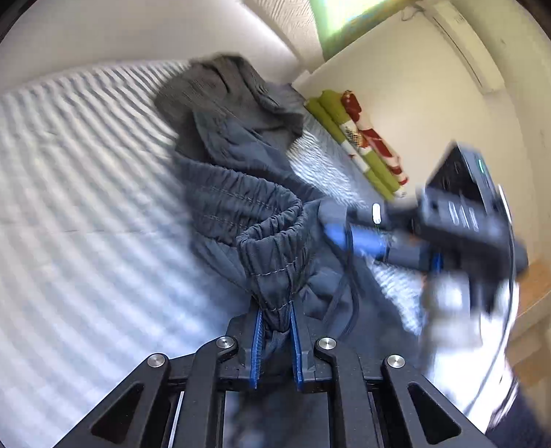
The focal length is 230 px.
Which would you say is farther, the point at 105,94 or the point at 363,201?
the point at 363,201

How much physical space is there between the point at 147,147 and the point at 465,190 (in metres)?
0.301

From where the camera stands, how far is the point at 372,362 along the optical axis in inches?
2.58

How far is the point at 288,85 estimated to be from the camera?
154.4 centimetres

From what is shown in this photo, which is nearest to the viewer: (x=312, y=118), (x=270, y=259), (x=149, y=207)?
(x=270, y=259)

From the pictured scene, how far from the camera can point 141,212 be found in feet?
0.556

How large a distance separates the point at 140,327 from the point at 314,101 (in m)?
1.558

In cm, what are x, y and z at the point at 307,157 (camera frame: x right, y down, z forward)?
(8.4, -17.8, 58.8)

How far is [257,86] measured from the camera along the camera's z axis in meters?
0.356

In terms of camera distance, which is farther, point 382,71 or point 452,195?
point 382,71

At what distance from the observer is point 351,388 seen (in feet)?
0.169

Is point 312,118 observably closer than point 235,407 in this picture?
No

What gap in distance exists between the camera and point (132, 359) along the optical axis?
0.103 metres

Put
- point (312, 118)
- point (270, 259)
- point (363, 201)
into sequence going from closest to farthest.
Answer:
point (270, 259), point (363, 201), point (312, 118)

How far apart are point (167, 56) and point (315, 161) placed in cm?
48.7

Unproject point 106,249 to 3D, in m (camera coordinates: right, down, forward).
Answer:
(-0.122, 0.017, 0.131)

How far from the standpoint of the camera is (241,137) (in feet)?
0.848

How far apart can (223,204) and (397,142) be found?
1.998 metres

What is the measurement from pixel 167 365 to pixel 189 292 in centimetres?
10.8

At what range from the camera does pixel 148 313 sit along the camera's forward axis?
0.130m

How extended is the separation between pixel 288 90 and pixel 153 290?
5.118ft

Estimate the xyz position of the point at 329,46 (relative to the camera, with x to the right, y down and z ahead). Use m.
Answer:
(0.352, -1.160, 1.116)

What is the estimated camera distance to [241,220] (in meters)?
0.175
